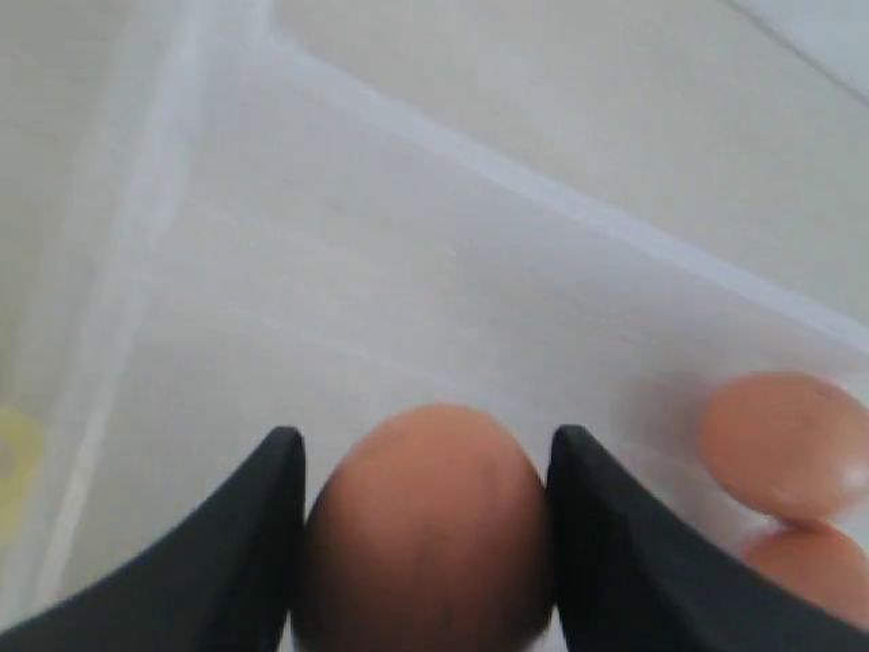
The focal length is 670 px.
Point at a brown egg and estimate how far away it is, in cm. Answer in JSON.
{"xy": [427, 556], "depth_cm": 9.4}
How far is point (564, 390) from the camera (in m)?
0.223
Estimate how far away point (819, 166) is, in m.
0.274
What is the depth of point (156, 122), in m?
0.188
